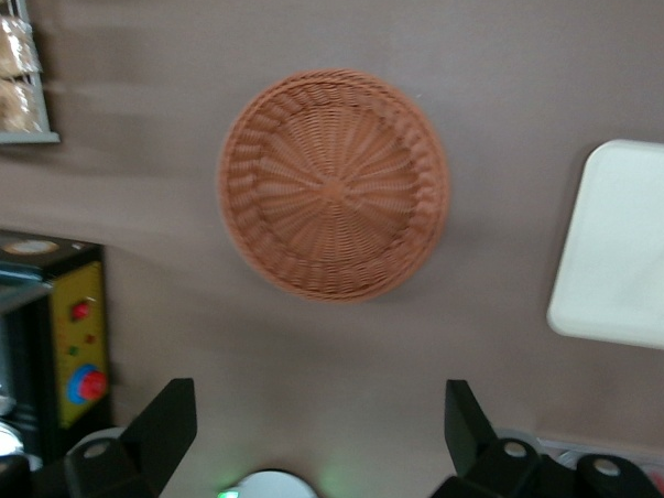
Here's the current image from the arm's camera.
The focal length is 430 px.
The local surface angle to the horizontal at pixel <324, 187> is 2 deg.
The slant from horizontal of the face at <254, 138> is 55 deg.
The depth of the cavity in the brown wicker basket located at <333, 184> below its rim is 47 mm.
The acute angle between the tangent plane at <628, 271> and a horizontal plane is 0 deg.
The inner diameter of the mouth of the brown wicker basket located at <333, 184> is 275 mm.
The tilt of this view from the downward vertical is 18 deg.
